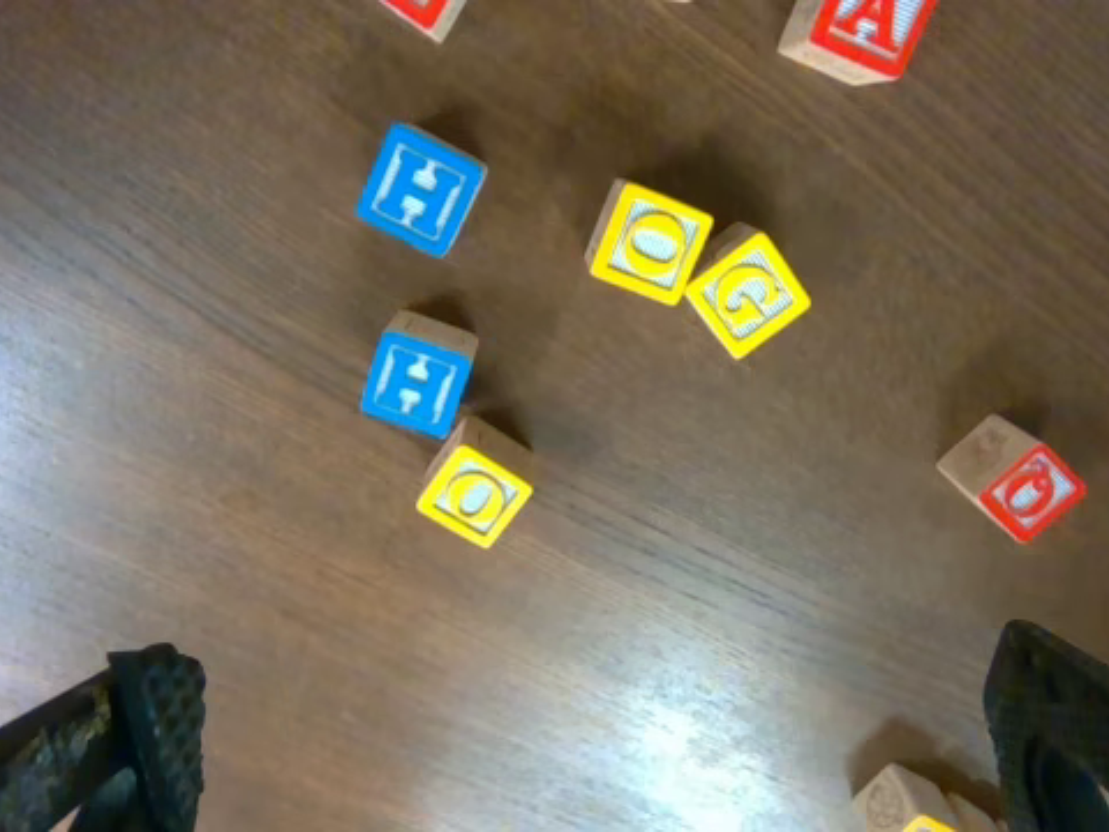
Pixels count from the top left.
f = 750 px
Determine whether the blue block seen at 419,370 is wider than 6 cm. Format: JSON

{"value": false}

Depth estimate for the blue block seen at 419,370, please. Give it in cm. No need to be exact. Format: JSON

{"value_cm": 24}

